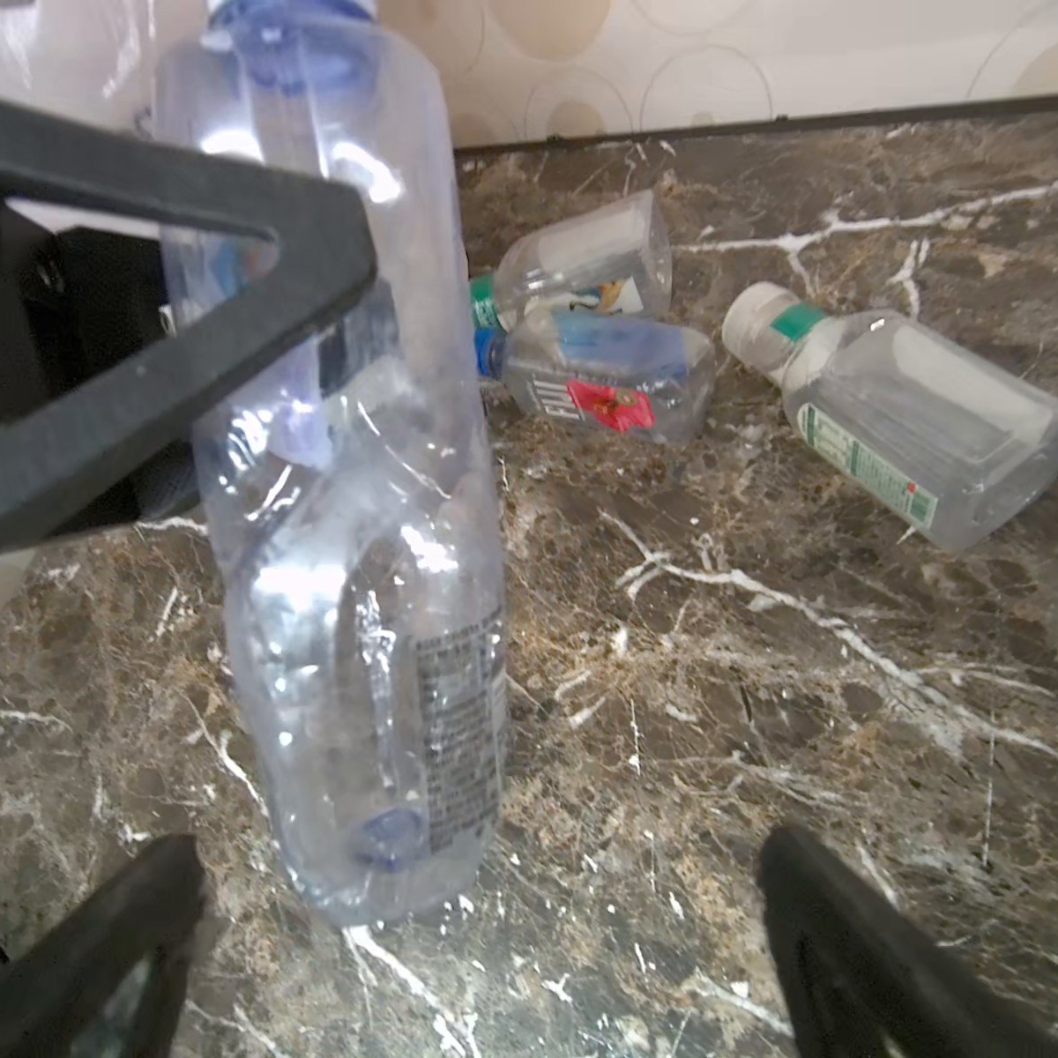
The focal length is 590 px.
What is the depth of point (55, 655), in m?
0.520
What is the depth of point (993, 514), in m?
0.250
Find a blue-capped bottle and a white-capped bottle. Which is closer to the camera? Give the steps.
Blue-capped bottle: at (343, 460), depth ≈ 11.2 cm
White-capped bottle: at (954, 438), depth ≈ 24.3 cm
Depths: 11.2 < 24.3
Answer: blue-capped bottle
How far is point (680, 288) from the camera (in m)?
0.403
